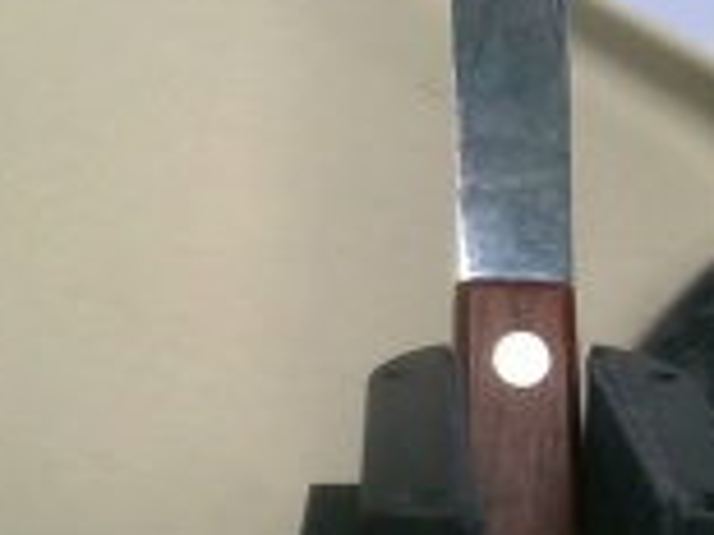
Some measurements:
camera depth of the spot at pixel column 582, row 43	201 millimeters
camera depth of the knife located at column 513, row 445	92 millimeters
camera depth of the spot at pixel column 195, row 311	194 millimeters
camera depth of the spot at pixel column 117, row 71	224 millimeters
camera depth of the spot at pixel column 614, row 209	187 millimeters
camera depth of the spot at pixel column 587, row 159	192 millimeters
